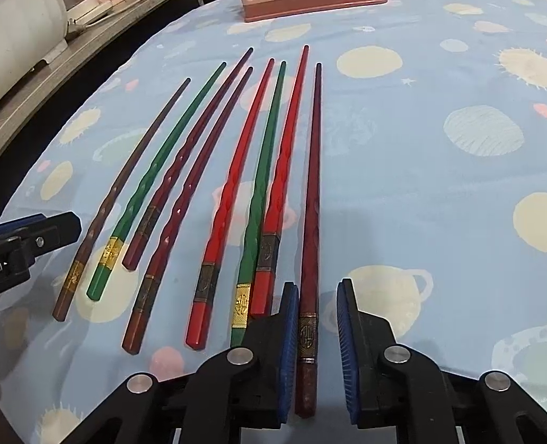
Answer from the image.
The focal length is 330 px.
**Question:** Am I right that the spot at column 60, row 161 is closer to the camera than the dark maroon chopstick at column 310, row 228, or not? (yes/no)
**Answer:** no

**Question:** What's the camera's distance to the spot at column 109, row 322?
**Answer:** 15.3 centimeters

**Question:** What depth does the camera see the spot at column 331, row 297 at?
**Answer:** 12.9 centimeters

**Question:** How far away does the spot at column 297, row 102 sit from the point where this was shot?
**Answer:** 21.2 centimeters

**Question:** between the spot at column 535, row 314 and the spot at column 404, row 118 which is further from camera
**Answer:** the spot at column 404, row 118

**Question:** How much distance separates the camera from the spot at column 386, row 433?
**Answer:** 9.1 centimeters

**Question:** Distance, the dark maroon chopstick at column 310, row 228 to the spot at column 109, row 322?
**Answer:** 11.7 centimeters

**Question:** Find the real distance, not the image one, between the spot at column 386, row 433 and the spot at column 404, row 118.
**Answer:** 16.7 centimeters

